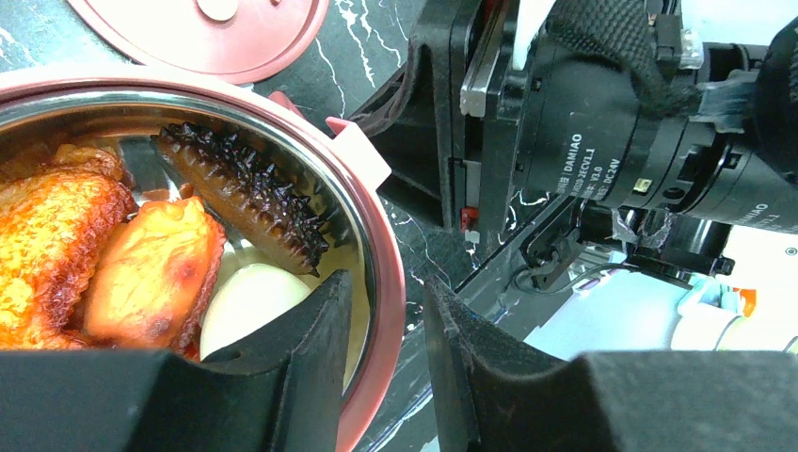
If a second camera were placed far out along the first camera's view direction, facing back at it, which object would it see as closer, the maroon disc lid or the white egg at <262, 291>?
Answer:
the maroon disc lid
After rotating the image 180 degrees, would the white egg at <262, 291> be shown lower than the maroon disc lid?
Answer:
no
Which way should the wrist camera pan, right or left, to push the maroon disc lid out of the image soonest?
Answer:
right
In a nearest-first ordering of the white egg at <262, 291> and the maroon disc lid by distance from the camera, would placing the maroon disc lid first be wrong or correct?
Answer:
wrong
